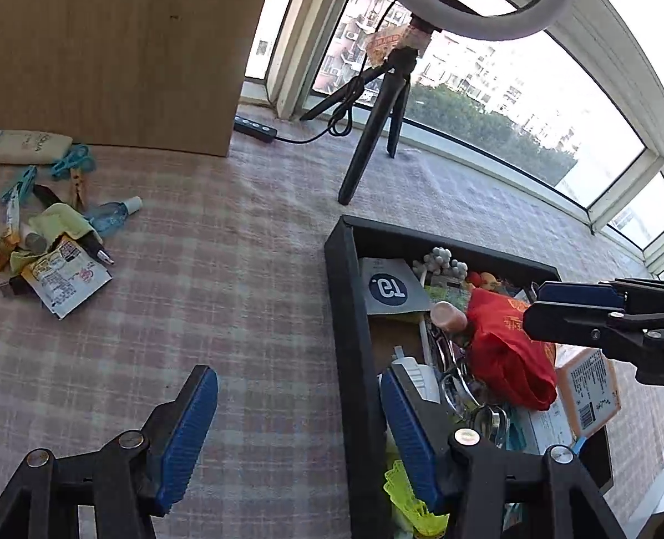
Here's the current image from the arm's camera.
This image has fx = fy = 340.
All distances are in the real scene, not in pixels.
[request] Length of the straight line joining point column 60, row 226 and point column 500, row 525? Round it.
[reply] Around 32 cm.
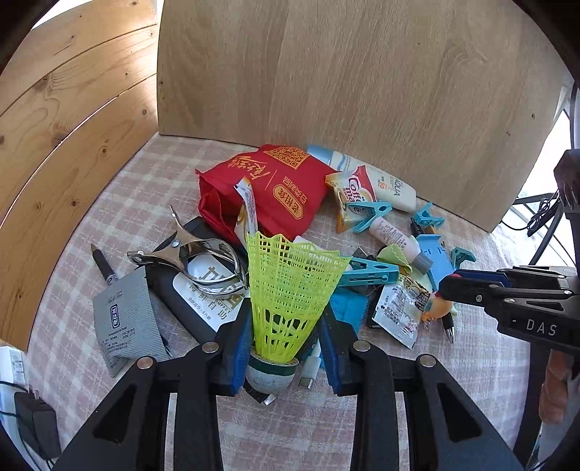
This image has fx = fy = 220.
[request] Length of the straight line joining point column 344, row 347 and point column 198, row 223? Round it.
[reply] Around 17 cm.
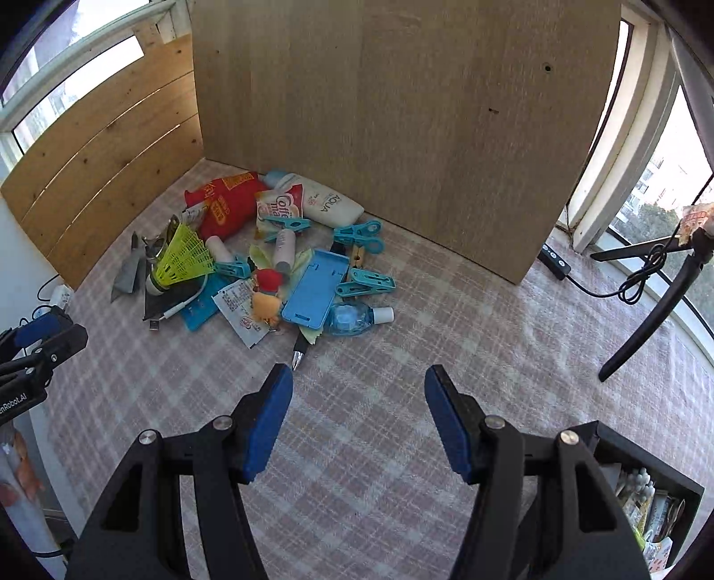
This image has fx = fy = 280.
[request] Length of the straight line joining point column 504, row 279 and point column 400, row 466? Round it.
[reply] Around 20 cm.
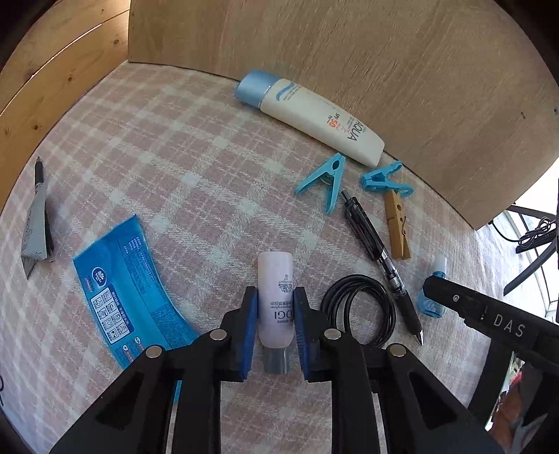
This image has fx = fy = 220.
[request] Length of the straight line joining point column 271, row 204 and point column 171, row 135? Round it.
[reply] Around 11 cm.
